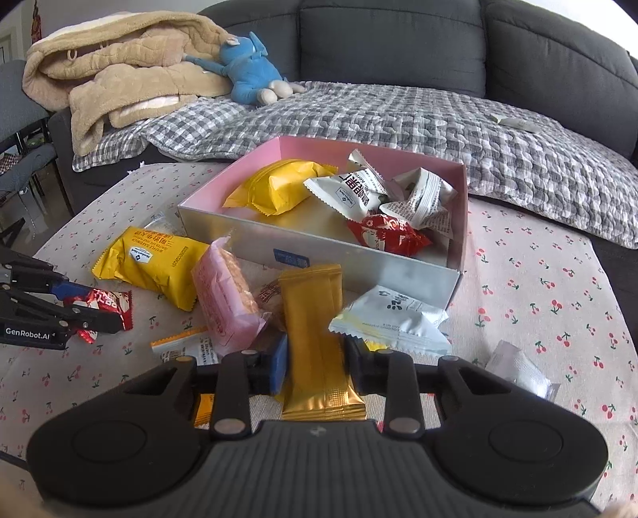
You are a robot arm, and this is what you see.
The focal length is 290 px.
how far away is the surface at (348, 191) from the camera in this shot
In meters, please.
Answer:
Around 0.261 meters.
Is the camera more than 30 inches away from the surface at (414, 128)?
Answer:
no
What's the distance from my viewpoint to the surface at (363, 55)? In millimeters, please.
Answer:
About 666 millimeters.
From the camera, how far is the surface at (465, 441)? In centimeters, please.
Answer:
4.7 centimeters, roughly.
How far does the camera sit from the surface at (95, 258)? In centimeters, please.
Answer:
It's roughly 29.2 centimeters from the lens.
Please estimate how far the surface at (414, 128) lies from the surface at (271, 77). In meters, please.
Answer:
Around 0.497 meters, point to point.
